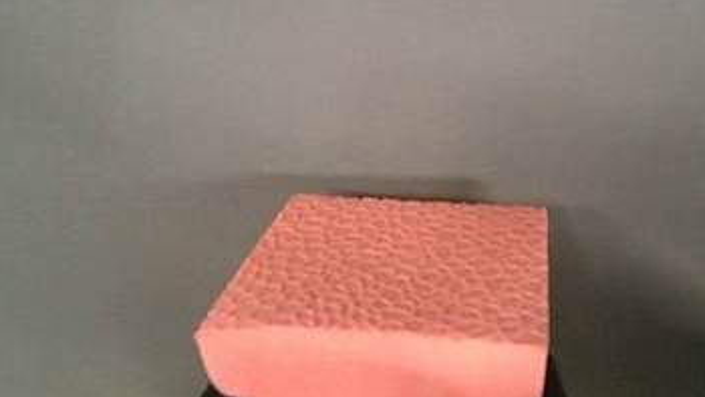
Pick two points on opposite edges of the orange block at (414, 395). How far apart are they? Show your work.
Actual size ≈ 5.4 cm
Edge pixels: (232, 395), (540, 395)
Size in pixels = 540 − 232 = 308 px
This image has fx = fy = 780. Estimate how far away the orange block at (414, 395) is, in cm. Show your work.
Distance = focal length × actual size / size in pixels = 780 × 5.4 / 308 = 13.7 cm
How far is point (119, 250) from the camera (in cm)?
21.1
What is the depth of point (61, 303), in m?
0.21
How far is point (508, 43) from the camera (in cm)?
19.4
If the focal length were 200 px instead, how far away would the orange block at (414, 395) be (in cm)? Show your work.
Distance = focal length × actual size / size in pixels = 200 × 5.4 / 308 = 3.5 cm
